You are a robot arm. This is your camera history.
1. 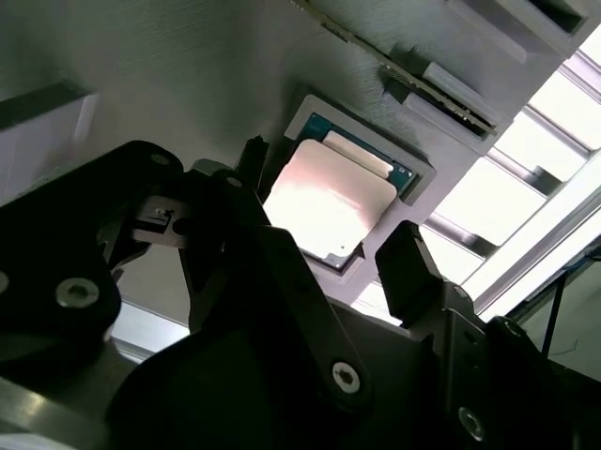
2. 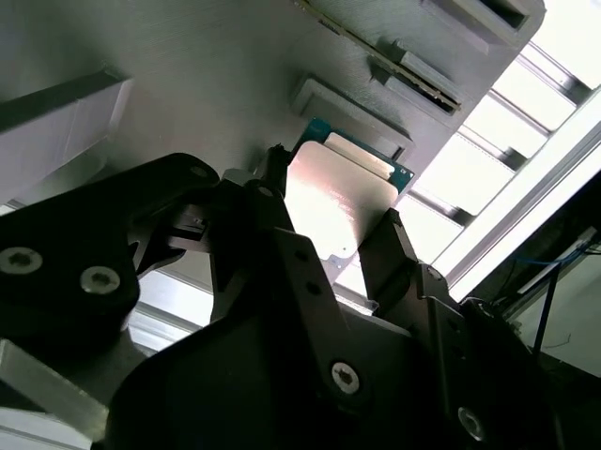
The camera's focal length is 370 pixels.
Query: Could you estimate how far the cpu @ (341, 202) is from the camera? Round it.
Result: 15 cm
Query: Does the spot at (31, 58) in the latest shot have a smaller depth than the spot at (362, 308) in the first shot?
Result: yes
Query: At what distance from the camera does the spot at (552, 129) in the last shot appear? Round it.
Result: 18 cm
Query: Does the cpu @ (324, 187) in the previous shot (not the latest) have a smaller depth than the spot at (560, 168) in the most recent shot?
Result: yes
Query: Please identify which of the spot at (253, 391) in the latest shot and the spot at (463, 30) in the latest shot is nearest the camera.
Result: the spot at (253, 391) in the latest shot
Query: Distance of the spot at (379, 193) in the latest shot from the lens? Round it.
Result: 15 cm
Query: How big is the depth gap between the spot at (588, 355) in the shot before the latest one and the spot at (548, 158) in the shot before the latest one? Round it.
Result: 108 cm
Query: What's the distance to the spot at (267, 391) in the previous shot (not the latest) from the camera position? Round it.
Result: 6 cm
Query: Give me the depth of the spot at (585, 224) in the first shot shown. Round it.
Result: 17 cm
